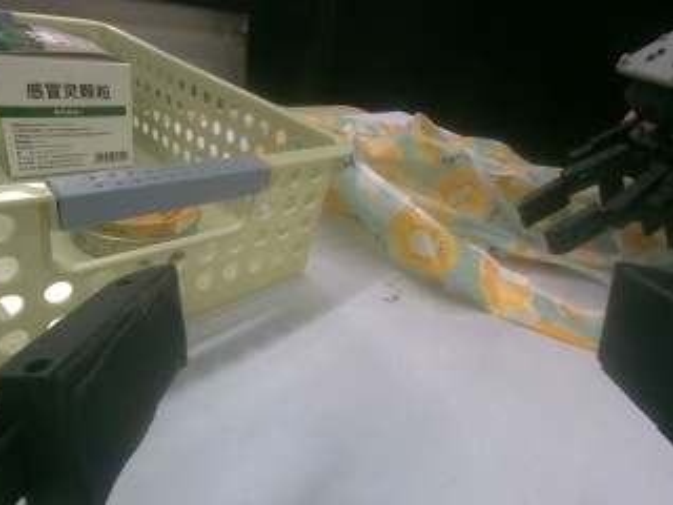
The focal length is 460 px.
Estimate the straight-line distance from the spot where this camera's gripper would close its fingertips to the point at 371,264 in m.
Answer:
0.188

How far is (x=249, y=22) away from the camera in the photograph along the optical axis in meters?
1.449

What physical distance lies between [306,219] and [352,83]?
1.219 metres

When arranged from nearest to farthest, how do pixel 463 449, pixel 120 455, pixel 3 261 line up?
pixel 120 455, pixel 3 261, pixel 463 449

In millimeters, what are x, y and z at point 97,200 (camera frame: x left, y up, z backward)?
(73, 16, -142)

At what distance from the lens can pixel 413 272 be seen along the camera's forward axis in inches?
11.85

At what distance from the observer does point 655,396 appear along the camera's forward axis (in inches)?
2.98

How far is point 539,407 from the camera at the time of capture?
219 millimetres

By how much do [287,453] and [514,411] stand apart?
0.362ft

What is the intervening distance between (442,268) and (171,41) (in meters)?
1.383

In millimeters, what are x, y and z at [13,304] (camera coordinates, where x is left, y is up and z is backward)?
(110, -18, -158)

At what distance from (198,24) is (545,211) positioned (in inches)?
53.76

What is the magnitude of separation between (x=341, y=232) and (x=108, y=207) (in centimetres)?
19.8

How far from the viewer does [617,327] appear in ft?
0.280

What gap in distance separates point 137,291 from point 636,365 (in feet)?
0.293

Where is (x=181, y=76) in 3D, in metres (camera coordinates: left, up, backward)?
(0.107, 0.122, -0.318)

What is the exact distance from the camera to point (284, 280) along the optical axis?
0.865ft

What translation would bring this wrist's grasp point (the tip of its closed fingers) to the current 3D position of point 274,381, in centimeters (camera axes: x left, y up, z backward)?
(3.9, -4.9, -8.6)

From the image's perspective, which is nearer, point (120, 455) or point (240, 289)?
point (120, 455)

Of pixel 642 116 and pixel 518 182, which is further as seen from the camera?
pixel 518 182

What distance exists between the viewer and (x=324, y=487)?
163 millimetres

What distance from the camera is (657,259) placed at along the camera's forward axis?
1.169 ft

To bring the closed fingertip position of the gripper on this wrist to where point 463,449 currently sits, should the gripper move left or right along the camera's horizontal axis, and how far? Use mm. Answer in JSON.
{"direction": "right", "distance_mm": 41}

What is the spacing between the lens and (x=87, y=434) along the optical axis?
61mm

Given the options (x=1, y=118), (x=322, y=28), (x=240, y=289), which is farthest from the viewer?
(x=322, y=28)

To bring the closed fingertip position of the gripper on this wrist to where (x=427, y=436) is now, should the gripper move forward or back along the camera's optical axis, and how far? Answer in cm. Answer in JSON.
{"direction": "forward", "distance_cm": 7.7}

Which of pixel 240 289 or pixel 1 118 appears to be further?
pixel 1 118
